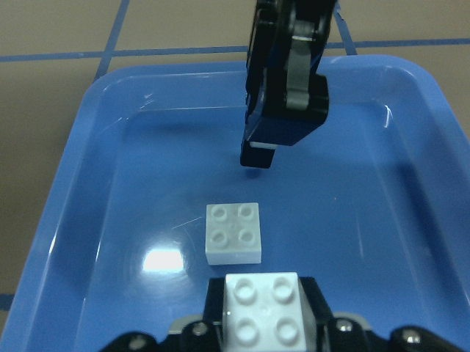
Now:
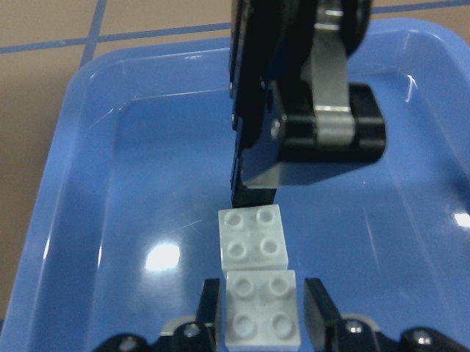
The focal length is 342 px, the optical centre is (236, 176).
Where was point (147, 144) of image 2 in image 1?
[149, 151]
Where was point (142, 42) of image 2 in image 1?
[153, 59]
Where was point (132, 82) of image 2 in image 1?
[140, 95]
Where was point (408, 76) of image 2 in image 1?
[385, 106]
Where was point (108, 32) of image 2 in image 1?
[122, 48]
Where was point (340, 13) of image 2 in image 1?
moved
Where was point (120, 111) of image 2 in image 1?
[127, 120]
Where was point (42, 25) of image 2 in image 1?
[64, 37]
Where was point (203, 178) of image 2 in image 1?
[196, 184]
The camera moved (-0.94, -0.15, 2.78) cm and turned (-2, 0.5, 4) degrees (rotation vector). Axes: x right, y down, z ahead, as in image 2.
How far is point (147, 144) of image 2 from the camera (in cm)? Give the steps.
Match in image 1: (149, 151)
Lens distortion: small
With the camera's turn undone = (149, 151) rotated by (2, -0.5, -4) degrees = (144, 145)
Disparity in x = 144 − 147 = -3 px, too small to triangulate
Depth by eye ≈ 23.2 cm
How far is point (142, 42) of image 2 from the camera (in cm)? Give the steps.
Match in image 1: (153, 59)
Lens distortion: small
With the camera's turn undone = (153, 59) rotated by (2, -0.5, -4) degrees = (140, 52)
Disparity in y = 52 − 42 = 10 px
Pixels from centre = 52 − 176 = -124 px
Depth = (focal length × move down − pixels from centre × move ahead) / disparity = (342 × (-0.15) − (-124) × 2.78) / 10 = (-51.3 − (-344.72)) / 10 = 293.42 / 10 = 29.3 cm
